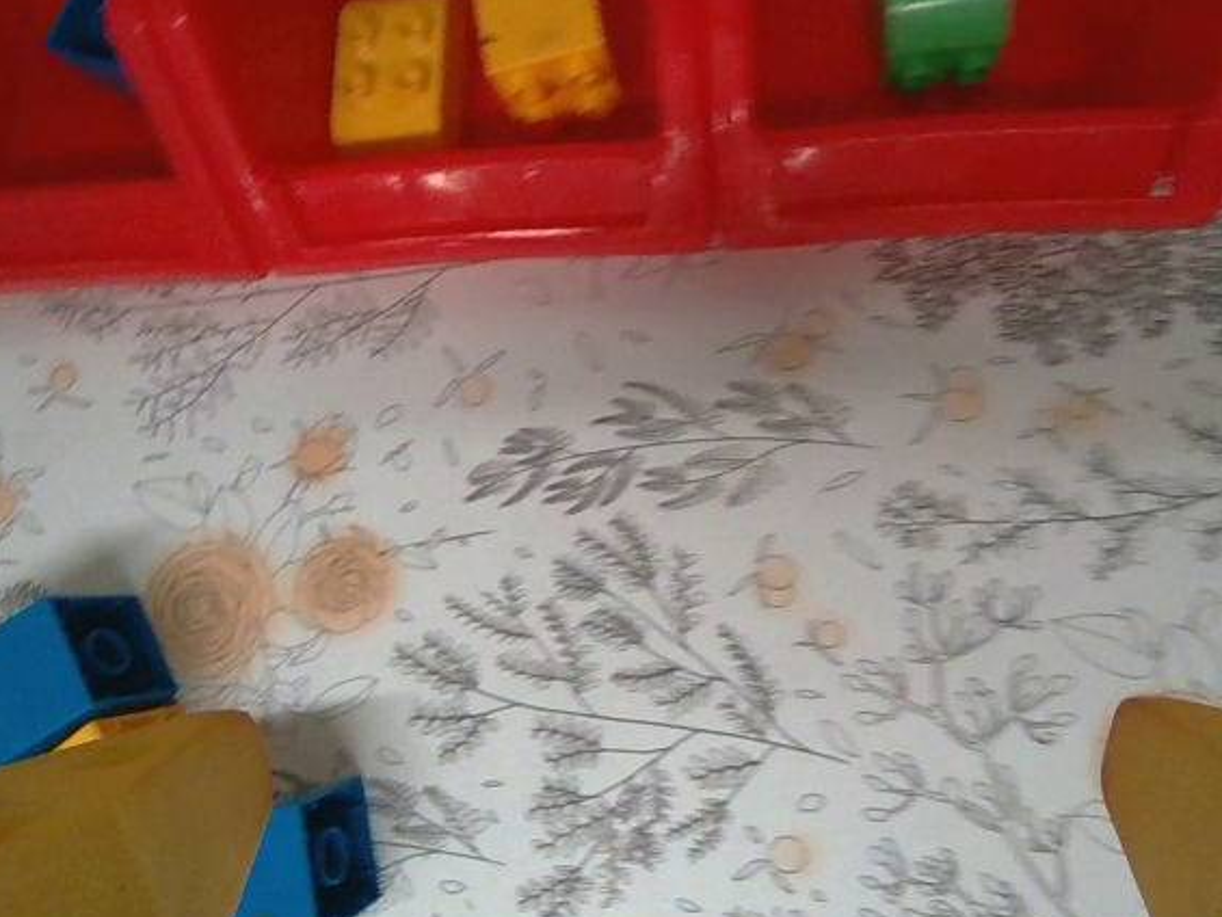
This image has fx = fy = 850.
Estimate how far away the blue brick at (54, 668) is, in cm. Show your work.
Physical size: about 3.3 cm
Edge pixels: (31, 605), (77, 727)
Apparent size = sqrt((77 - 31)^2 + (727 - 605)^2) = 130 px
Depth = focal length * physical size / apparent size = 850 * 3.3 / 130 = 21.6 cm
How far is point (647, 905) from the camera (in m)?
0.210
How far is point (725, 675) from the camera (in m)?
0.219
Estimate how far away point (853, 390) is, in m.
0.229
